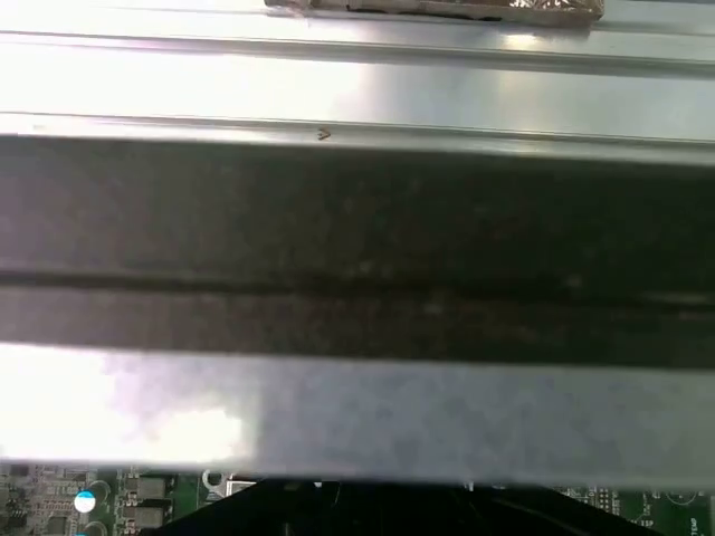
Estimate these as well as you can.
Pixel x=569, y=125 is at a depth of 21.1 centimeters.
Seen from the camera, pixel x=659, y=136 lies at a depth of 20.9 centimeters.
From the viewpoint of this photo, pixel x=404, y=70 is 21.1 centimeters away.
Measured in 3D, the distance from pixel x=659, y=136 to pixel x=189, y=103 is 22.5 centimeters.
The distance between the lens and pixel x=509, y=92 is 21.1 centimeters.
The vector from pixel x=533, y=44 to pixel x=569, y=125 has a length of 4.3 centimeters.
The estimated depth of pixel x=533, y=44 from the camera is 21.2 centimeters.
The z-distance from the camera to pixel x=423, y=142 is 21.2 centimeters.
